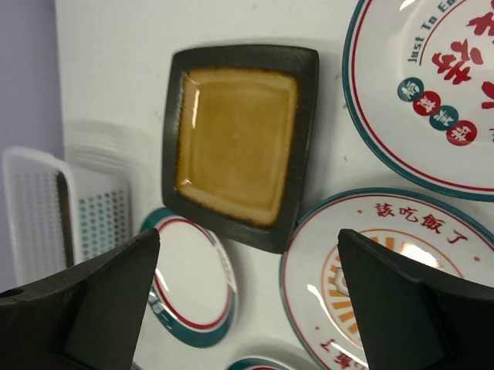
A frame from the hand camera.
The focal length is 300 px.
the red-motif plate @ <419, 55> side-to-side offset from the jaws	0.134 metres right.
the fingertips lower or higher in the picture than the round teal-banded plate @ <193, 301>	Higher.
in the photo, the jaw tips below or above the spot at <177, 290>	Above.
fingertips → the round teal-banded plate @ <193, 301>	0.328 metres.
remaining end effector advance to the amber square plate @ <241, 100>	0.210 metres.
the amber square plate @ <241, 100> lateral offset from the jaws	0.007 metres left.
